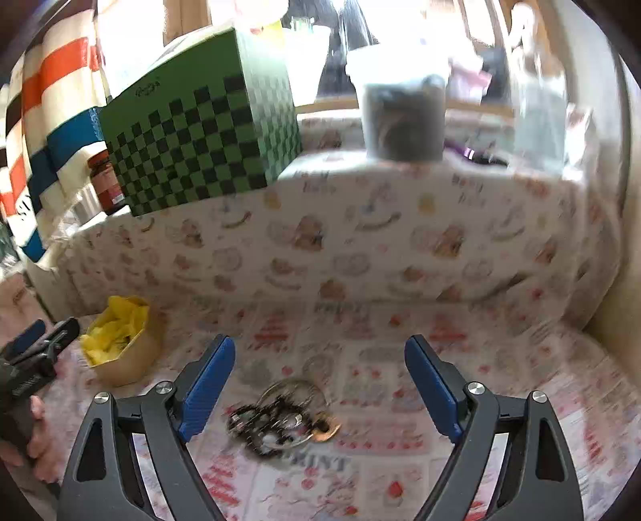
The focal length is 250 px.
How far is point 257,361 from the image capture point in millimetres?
217

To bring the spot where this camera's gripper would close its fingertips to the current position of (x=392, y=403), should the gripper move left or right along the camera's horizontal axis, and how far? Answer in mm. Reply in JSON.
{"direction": "right", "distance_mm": 55}

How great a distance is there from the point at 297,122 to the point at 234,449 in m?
0.34

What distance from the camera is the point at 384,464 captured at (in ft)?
0.41

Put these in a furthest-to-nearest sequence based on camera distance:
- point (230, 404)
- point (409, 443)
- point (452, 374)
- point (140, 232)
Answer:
point (140, 232), point (230, 404), point (409, 443), point (452, 374)

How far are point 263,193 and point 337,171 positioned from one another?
67mm

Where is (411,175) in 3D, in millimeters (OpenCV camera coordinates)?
(73, -76, 177)

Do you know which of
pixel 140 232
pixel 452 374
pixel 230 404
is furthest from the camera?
pixel 140 232

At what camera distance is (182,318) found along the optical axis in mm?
280

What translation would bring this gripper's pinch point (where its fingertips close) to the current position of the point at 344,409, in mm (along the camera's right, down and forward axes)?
(18, 70, 38)

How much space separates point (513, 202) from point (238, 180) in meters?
0.24

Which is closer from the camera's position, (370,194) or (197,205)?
(370,194)

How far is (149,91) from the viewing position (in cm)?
12.4

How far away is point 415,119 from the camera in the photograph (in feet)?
0.54

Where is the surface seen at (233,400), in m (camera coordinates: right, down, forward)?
(-0.076, 0.113, 0.183)

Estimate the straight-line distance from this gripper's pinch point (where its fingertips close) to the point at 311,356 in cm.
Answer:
9.6

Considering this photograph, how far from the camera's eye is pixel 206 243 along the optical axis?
0.813 feet

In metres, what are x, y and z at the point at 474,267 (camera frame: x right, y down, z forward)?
(0.156, -0.003, 0.215)

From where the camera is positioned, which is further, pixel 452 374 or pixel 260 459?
pixel 260 459

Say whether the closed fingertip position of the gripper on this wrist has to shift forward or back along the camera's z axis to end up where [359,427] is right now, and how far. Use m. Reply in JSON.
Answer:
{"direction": "forward", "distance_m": 0.024}

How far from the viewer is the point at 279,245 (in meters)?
0.24

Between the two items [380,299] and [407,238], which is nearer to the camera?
[407,238]

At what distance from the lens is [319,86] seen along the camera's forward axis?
1.690 ft

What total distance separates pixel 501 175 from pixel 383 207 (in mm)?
114

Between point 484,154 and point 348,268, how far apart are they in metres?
0.18

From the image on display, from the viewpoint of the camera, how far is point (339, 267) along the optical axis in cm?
24.1

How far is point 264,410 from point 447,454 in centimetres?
14.2
